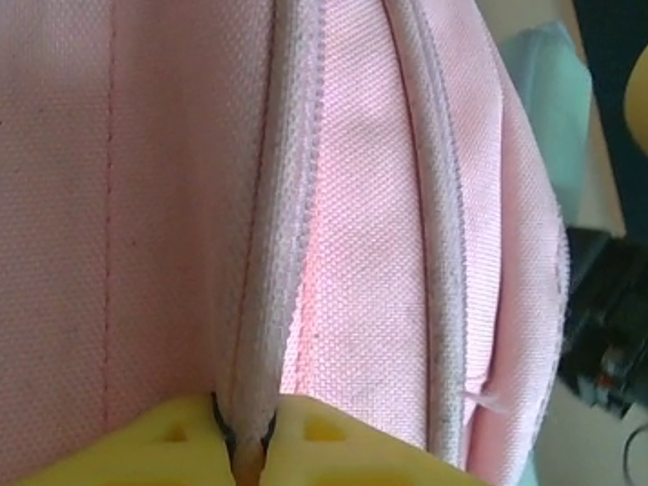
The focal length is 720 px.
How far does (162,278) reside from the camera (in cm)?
9.7

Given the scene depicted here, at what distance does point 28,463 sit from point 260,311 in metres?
0.037

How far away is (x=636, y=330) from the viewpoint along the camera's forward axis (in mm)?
379

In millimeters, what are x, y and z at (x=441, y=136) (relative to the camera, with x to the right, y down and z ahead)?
(20, -19, 127)

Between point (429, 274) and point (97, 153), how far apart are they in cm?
6.0

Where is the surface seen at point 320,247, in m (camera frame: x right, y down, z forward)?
(-0.001, 0.001, 0.115)

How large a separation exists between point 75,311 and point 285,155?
3.6cm

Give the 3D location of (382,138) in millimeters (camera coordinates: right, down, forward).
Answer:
(10, -18, 123)

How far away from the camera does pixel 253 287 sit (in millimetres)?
85

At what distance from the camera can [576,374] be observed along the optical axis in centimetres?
41.7

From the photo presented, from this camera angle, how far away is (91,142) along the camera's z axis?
0.322 feet

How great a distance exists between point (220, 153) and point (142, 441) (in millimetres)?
35

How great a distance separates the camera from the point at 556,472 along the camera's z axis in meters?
0.829

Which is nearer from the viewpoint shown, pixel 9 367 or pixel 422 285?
pixel 9 367

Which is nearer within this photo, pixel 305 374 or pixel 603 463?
pixel 305 374

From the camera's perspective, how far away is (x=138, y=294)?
97 mm

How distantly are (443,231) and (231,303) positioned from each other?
0.053m

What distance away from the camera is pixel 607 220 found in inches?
31.32

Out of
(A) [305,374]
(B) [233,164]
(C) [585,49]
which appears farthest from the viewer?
(C) [585,49]

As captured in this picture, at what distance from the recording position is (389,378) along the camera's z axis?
12.3 centimetres

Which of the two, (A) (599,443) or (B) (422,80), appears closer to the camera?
(B) (422,80)

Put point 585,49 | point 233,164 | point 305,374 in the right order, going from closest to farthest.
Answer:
point 233,164 < point 305,374 < point 585,49

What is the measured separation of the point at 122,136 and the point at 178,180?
0.44 inches
